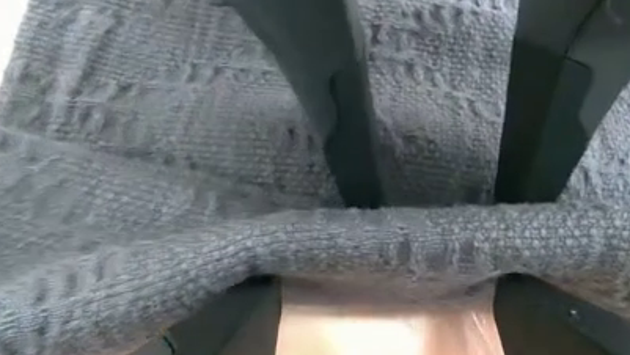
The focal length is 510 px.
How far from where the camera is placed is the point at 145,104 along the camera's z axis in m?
0.14

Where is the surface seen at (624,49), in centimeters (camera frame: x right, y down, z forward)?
(5.6, -2.3, 8.9)

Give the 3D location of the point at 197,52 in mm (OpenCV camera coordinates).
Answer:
(-34, -36, 152)

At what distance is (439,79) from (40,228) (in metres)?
0.11

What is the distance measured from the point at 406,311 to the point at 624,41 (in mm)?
78

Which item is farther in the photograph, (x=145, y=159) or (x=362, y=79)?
(x=145, y=159)

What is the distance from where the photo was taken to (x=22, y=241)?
0.12m

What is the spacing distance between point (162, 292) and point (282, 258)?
2.4cm

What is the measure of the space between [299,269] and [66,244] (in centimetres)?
6.0

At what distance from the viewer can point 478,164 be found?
138 mm

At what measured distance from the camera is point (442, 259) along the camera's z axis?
0.10 m

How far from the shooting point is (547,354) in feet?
0.26

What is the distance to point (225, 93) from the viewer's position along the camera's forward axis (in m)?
0.15

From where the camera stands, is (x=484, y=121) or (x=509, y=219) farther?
(x=484, y=121)

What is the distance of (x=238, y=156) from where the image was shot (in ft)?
0.45

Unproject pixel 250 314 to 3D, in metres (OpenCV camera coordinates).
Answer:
(-0.010, 0.022, 0.080)

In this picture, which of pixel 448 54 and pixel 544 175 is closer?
pixel 544 175

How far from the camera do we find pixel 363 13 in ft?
0.50

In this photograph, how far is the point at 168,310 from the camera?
0.331 feet

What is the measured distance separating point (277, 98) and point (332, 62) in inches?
2.05

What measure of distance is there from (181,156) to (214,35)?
40mm
